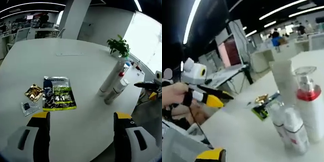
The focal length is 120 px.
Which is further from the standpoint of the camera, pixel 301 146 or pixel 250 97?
pixel 250 97

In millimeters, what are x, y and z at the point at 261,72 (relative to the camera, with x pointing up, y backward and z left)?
(308, -4034, -665)

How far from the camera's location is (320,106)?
16.1 cm

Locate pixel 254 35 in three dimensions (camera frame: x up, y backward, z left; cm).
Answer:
(231.5, -560.0, -44.6)

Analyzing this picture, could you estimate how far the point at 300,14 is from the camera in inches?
178.59

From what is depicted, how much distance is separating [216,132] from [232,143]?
0.13 metres

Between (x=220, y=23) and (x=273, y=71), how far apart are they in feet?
1.95

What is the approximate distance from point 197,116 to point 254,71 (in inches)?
111.18

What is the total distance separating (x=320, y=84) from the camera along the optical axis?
0.39 meters

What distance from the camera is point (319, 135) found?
17.8 cm

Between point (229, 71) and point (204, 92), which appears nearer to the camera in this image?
point (204, 92)

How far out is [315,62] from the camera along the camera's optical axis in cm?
65.5

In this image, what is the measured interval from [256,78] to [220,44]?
274.9 centimetres

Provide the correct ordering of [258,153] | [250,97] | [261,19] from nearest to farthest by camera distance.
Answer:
[258,153] < [250,97] < [261,19]

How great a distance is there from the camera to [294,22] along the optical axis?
4869 mm

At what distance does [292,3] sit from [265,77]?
16.895ft

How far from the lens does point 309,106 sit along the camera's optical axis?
16.2 cm

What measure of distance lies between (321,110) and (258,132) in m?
0.21

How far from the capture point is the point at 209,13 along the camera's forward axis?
73.4 centimetres

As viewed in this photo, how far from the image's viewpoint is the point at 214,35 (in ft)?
2.68

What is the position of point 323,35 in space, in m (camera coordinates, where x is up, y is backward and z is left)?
(0.798, -1.421, -1.202)

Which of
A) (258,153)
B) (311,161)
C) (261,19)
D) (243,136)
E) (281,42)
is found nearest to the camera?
(311,161)

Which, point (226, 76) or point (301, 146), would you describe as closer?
point (301, 146)
